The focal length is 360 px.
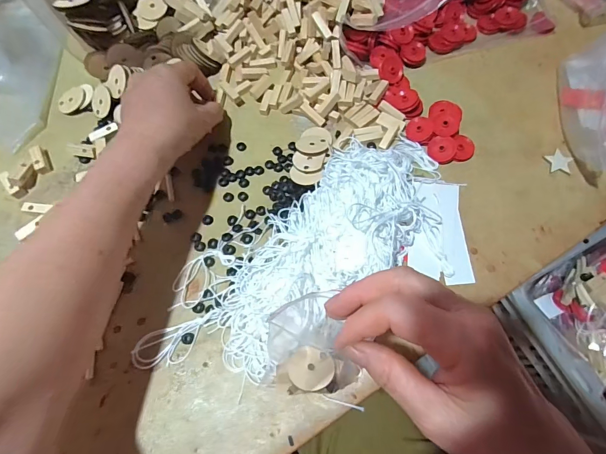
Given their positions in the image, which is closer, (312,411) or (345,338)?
(345,338)

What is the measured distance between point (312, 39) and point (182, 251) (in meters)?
0.279

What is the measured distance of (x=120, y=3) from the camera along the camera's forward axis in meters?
0.423

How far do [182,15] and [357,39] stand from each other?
0.670ft

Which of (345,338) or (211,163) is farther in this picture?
(211,163)

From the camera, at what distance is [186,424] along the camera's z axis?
0.302 metres

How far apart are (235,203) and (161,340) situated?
143mm

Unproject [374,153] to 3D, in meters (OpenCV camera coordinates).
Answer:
(0.072, -0.074, 0.349)

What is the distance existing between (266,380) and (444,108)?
1.043ft

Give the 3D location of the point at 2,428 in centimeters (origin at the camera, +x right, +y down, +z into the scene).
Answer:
(-16.4, 11.1, 21.5)

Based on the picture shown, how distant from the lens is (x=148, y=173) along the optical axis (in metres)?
0.292

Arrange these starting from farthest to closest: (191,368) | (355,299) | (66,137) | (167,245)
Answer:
1. (66,137)
2. (167,245)
3. (191,368)
4. (355,299)

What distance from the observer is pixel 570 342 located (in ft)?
1.241

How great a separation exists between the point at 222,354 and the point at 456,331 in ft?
0.717

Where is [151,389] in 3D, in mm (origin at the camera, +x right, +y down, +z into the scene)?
(-126, 137, 316)

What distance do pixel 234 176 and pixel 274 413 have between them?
0.229 m

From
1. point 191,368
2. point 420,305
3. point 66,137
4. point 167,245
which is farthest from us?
point 66,137

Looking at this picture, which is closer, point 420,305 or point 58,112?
point 420,305

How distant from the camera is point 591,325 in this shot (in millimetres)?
387

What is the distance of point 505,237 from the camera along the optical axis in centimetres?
32.1

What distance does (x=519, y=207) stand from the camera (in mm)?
333

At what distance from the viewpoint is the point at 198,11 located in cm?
42.7

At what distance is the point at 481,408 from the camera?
0.518 feet
